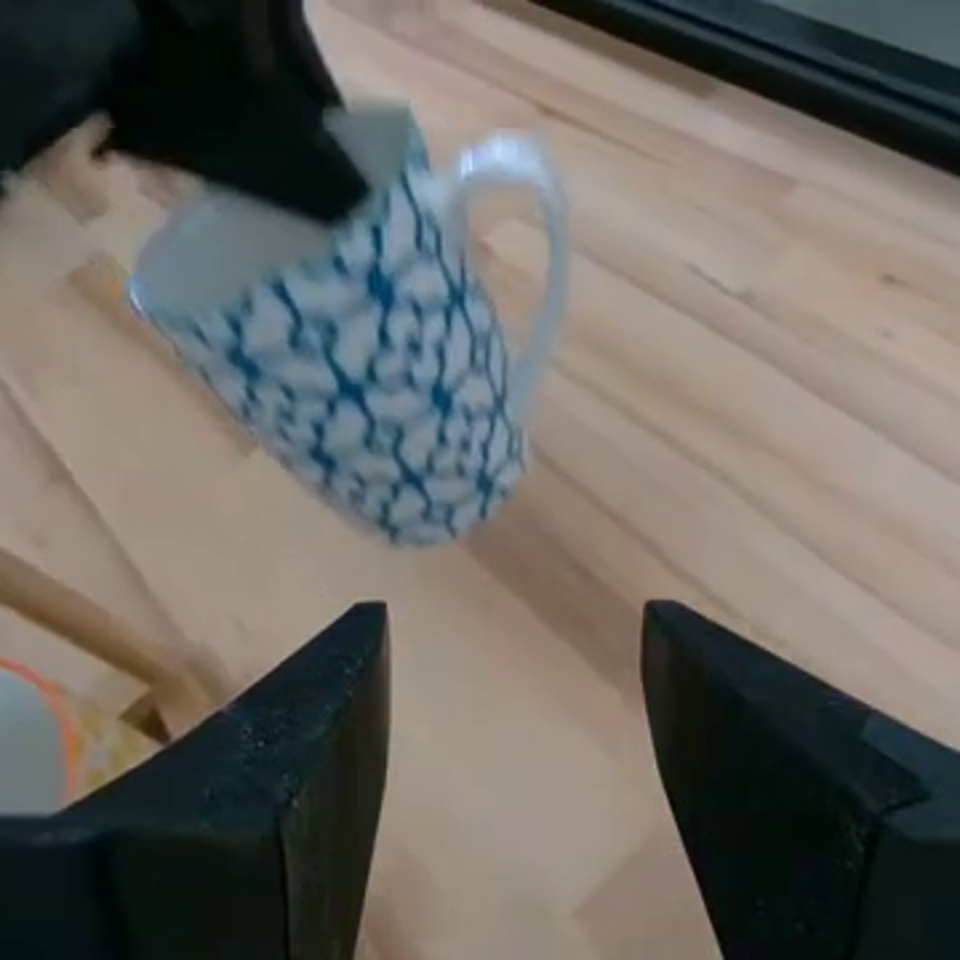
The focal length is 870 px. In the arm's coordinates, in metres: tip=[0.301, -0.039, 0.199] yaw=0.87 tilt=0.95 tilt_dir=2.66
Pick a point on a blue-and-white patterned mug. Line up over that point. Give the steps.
Blue-and-white patterned mug: at (329, 321)
Spot straight below the gripper: (662, 875)
Gap right in the image: about -0.049 m
Gap up in the image: about 0.094 m
Image right, in the arm's axes = (cos(yaw), sin(yaw)) = (cos(0.87), sin(0.87)) = (0.645, 0.764)
Image up, in the arm's axes = (-sin(yaw), cos(yaw)) = (-0.764, 0.645)
Move = gap right * image right + gap up * image up = -0.049 * (0.645, 0.764) + 0.094 * (-0.764, 0.645) = (-0.103, 0.023) m
Target = tip + move = (0.301, -0.039) + (-0.103, 0.023) = (0.198, -0.016) m
Distance to move = sqrt((-0.103)^2 + 0.023^2) = 0.106 m
Lined up before the move (within 0.02 m)? 0.106 >= 0.02, so no
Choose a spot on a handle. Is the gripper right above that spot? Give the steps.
Handle: at (508, 161)
Spot straight below the gripper: (662, 875)
Gap right in the image: about -0.007 m
Gap up in the image: about 0.138 m
Image right, in the arm's axes = (cos(yaw), sin(yaw)) = (cos(0.87), sin(0.87)) = (0.645, 0.764)
Image up, in the arm's axes = (-sin(yaw), cos(yaw)) = (-0.764, 0.645)
Move = gap right * image right + gap up * image up = -0.007 * (0.645, 0.764) + 0.138 * (-0.764, 0.645) = (-0.110, 0.084) m
Target = tip + move = (0.301, -0.039) + (-0.110, 0.084) = (0.191, 0.045) m
Distance to move = sqrt((-0.110)^2 + 0.084^2) = 0.138 m
Lined up (within 0.02 m)? 0.138 >= 0.02, so no
